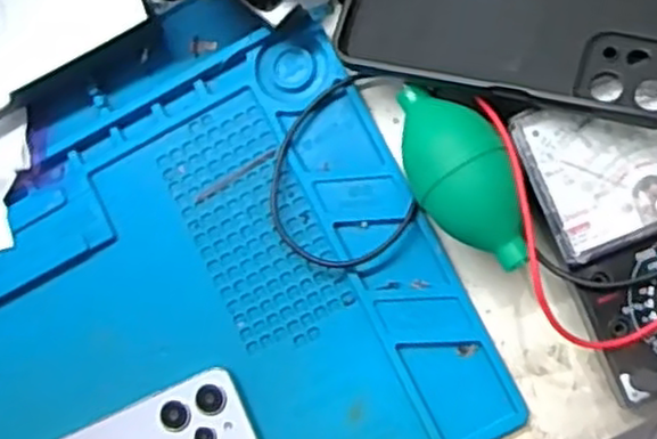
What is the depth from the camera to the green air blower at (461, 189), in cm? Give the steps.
Opposite edges: (405, 86), (518, 268)
Physical size across the line of sight ≈ 10.6 cm
Size in pixels = sqrt((518 - 405)^2 + (268 - 86)^2) = 214 px
Focal length ≈ 800 px
Depth = focal length * physical size / size in pixels = 800 * 10.6 / 214 = 39.6 cm
